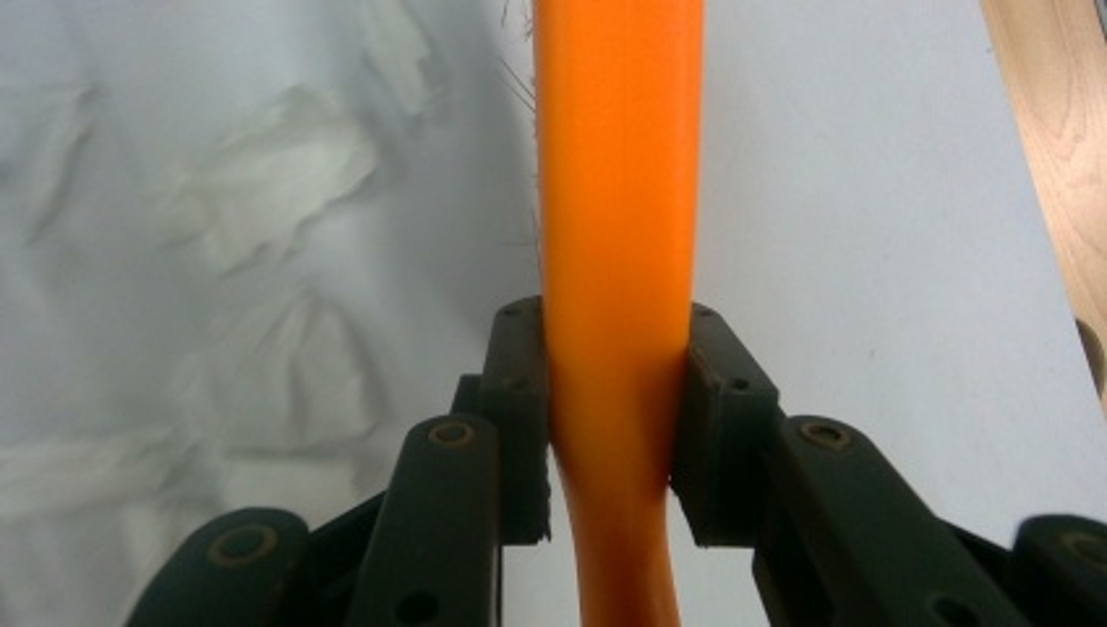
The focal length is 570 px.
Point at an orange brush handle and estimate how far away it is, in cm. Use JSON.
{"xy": [617, 53], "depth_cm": 7.3}
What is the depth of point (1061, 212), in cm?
26.0
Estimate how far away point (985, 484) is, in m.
0.219
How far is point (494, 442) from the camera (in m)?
0.070
